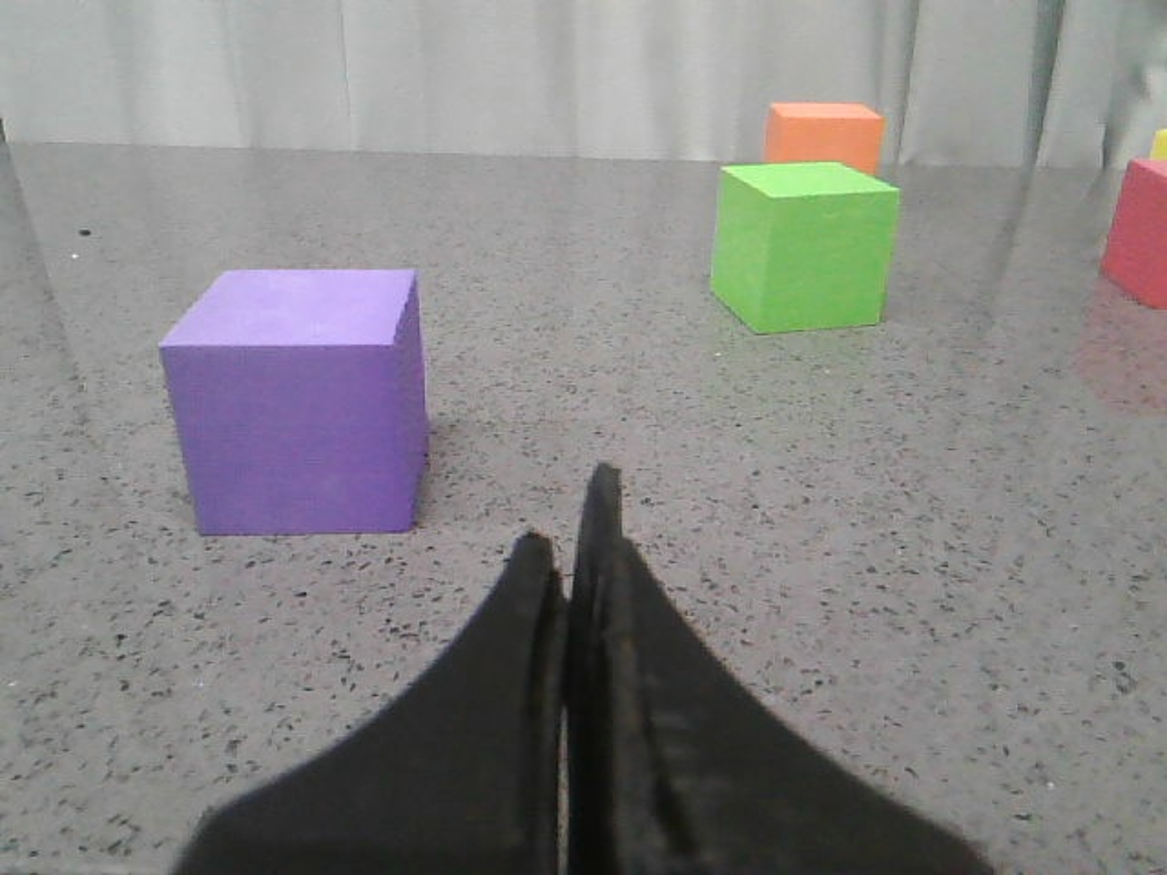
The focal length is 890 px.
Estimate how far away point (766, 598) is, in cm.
23.5
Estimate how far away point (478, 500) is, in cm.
27.5
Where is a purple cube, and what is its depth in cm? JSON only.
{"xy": [294, 365], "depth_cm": 23.4}
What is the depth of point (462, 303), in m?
0.428
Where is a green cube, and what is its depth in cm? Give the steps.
Position in the image: (805, 241)
Opposite edges: (715, 247), (892, 247)
Size in the image = 892 − 715 = 177 px
Real size ≈ 8.0 cm
Distance = focal length × real size ÷ size in the image = 890 × 8.0 ÷ 177 = 40.2 cm
